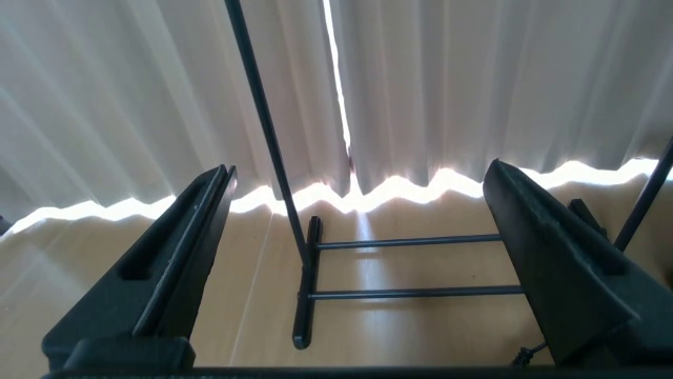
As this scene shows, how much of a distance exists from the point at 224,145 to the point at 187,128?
0.383 ft

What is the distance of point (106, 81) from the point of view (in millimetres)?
890

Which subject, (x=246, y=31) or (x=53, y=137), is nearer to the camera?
(x=246, y=31)

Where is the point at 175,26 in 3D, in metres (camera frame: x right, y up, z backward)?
(-0.374, 0.387, -0.801)

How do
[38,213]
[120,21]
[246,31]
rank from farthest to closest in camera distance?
[38,213]
[120,21]
[246,31]

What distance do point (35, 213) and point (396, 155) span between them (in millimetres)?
1359

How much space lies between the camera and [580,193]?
3.151ft

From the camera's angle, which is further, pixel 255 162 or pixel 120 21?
pixel 255 162

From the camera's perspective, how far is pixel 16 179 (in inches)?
46.21

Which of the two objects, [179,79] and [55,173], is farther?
[55,173]

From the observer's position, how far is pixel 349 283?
2.872 feet

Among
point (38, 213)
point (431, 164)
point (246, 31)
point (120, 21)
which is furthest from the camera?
point (38, 213)

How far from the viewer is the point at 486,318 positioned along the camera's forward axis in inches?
29.47

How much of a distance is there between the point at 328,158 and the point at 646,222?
0.842m

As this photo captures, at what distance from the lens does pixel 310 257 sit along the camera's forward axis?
90.5 cm

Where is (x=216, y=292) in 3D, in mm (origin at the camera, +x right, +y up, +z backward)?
(-312, -275, -905)

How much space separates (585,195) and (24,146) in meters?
1.719

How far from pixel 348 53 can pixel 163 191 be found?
774mm

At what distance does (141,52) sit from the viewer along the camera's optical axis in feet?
2.817

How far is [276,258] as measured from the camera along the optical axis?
959mm

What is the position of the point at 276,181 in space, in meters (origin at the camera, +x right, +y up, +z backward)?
(-0.179, 0.025, -1.079)

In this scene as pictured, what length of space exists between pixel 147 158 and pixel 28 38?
39.7cm

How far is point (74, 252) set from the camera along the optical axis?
1.120m
